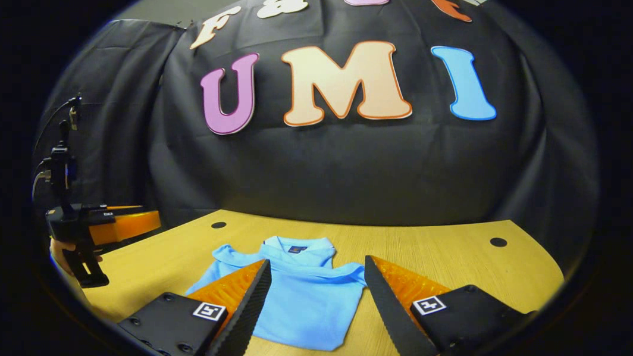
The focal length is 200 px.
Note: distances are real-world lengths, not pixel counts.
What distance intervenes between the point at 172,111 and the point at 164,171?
0.321m

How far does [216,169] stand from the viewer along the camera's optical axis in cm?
65.5

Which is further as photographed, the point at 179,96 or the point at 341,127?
the point at 179,96

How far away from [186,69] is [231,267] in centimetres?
93.1

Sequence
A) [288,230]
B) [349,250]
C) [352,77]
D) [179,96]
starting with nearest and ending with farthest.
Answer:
[349,250] < [352,77] < [288,230] < [179,96]

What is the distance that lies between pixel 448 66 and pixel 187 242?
995 mm

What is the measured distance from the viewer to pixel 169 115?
0.650m

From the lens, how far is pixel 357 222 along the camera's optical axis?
22.14 inches

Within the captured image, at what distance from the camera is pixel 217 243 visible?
456 millimetres

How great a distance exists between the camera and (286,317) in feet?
0.706

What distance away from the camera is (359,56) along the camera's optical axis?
0.457 metres

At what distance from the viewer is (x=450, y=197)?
17.88 inches

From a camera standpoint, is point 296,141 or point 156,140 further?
point 156,140

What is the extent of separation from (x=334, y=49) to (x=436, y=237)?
702mm

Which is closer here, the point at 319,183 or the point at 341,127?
the point at 341,127

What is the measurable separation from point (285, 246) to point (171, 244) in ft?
1.195

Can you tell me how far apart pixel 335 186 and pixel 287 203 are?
17.9 cm

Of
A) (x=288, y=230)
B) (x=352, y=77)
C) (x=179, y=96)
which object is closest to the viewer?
(x=352, y=77)

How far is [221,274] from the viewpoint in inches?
12.69

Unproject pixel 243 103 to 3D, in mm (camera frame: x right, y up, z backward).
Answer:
(-239, 278, -549)

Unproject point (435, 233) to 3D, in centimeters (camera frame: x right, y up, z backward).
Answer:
(33.7, -17.6, -44.3)

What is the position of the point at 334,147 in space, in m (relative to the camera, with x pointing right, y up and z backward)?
(0.049, 0.096, -0.526)

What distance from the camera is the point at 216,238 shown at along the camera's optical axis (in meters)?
0.488
